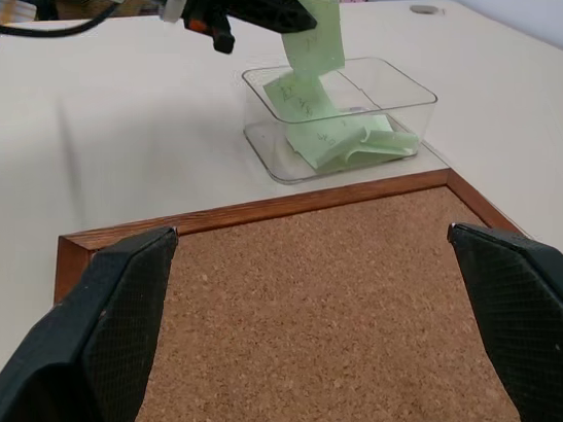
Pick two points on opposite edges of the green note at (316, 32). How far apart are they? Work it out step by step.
Physical size ≈ 5.0 cm
Edge pixels: (282, 36), (339, 30)
Size in the image = √((339 - 282)² + (36 - 30)²) = 57 px
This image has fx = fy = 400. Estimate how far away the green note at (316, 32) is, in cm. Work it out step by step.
Depth = focal length · physical size / size in the image = 400 · 5.0 / 57 = 35.1 cm
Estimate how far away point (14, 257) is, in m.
0.254
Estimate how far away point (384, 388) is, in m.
0.190
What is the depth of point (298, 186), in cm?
32.3
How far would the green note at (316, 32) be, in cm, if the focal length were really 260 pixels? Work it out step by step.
Depth = focal length · physical size / size in the image = 260 · 5.0 / 57 = 22.8 cm
